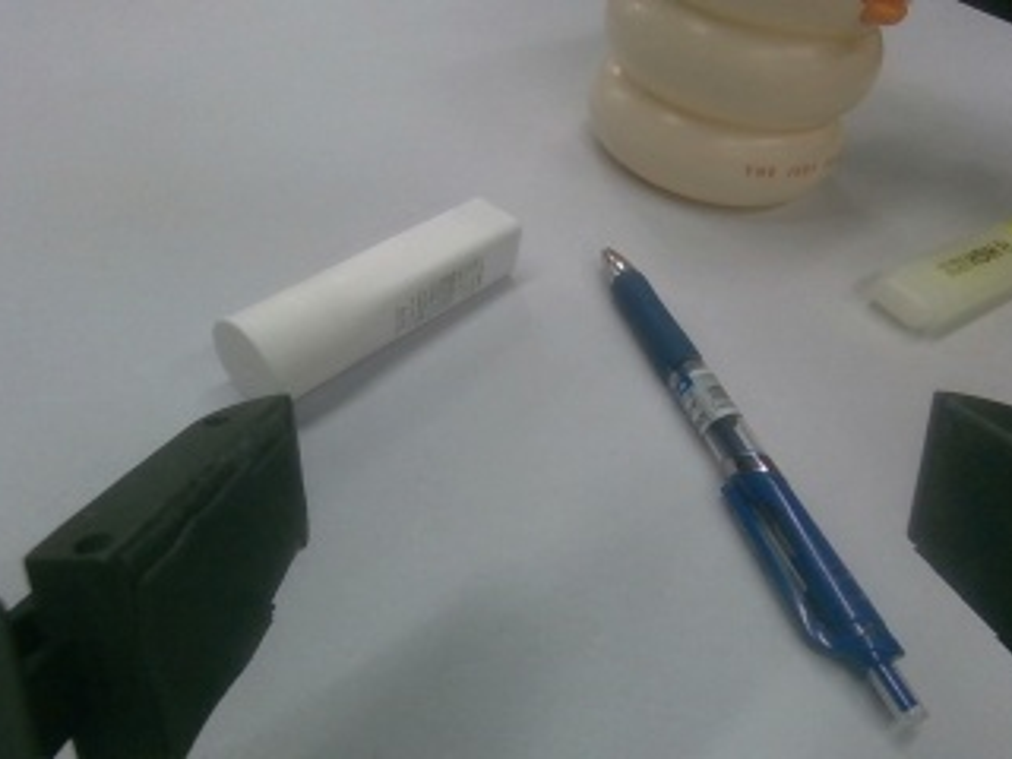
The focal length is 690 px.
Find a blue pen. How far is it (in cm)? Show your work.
Location: (747, 475)
Opposite edges: (604, 269), (906, 721)
Span in the image = √((906 − 604)² + (721 − 269)²) = 544 px
Real span ≈ 14.1 cm
Distance from the camera = focal length × real span ÷ span in the image = 690 × 14.1 ÷ 544 = 17.9 cm
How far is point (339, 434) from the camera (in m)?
0.17
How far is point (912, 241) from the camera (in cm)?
27.0
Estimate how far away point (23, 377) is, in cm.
16.4
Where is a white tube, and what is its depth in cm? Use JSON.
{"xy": [368, 295], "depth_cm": 17.2}
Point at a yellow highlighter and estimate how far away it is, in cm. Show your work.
Location: (985, 270)
Opposite edges: (971, 242), (997, 303)
Span in the image = √((997 − 971)² + (303 − 242)²) = 66 px
Real span ≈ 2.4 cm
Distance from the camera = focal length × real span ÷ span in the image = 690 × 2.4 ÷ 66 = 25.1 cm
